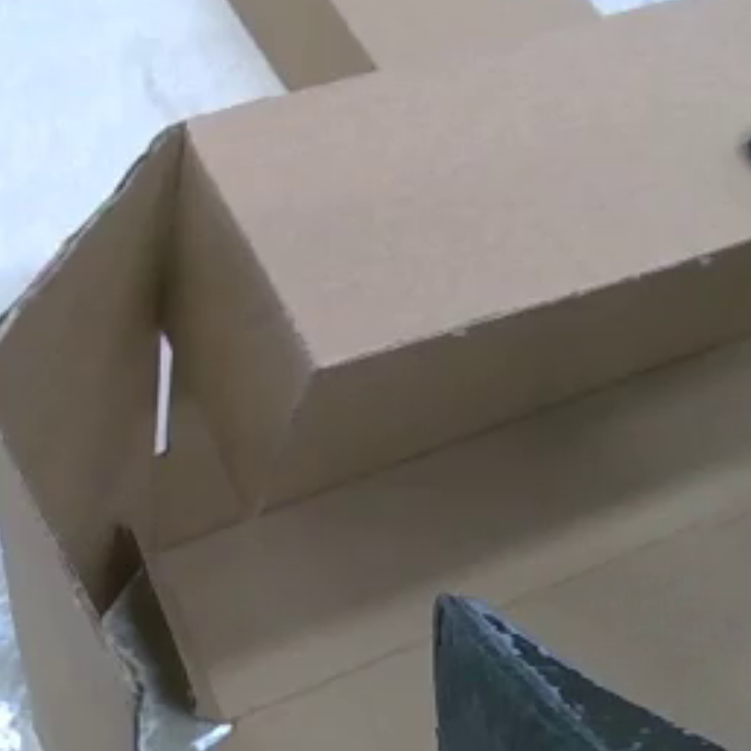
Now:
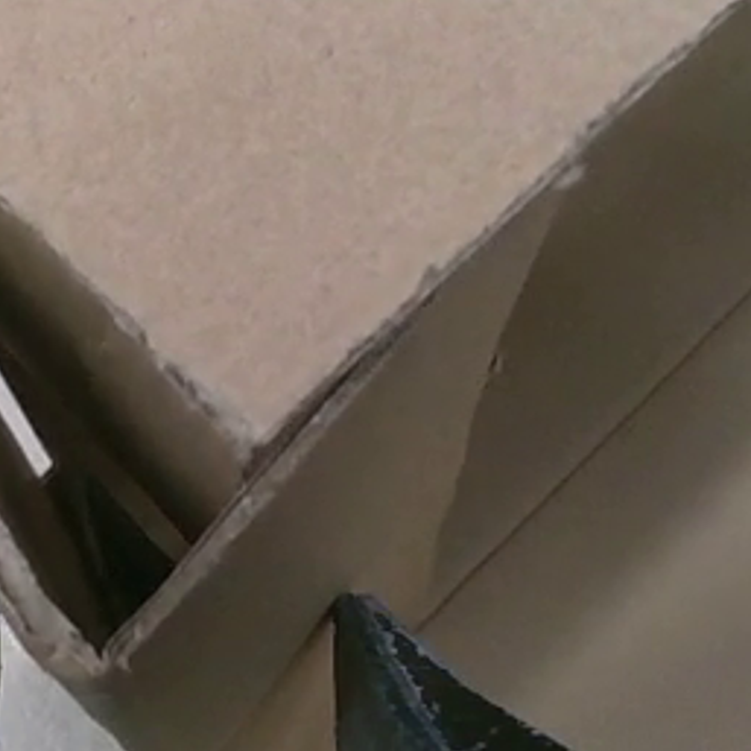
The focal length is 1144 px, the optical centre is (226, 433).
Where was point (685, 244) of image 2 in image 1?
[679, 433]
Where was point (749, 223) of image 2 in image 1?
[725, 436]
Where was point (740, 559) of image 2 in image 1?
[632, 644]
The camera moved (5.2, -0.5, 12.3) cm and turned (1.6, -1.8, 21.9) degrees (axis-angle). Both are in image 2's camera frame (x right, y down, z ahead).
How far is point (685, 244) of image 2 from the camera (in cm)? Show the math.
In image 1: (679, 433)
Lens distortion: small
With the camera's turn undone = (679, 433) rotated by (-1.6, 1.8, -21.9) degrees = (692, 287)
Parallax in y = 287 - 244 = 43 px
Pixels from centre = 287 - 433 = -146 px
Depth = (focal length × move down - pixels from centre × move ahead) / parallax = (1144 × (-0.5) - (-146) × 12.3) / 43 = (-572 - (-1795.8)) / 43 = 1223.8 / 43 = 28.5 cm
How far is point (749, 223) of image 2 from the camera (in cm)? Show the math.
In image 1: (725, 436)
Lens distortion: small
With the camera's turn undone = (725, 436) rotated by (-1.6, 1.8, -21.9) degrees = (737, 272)
Parallax in y = 272 - 223 = 49 px
Pixels from centre = 272 - 433 = -161 px
Depth = (focal length × move down - pixels from centre × move ahead) / parallax = (1144 × (-0.5) - (-161) × 12.3) / 49 = (-572 - (-1980.3)) / 49 = 1408.3 / 49 = 28.7 cm
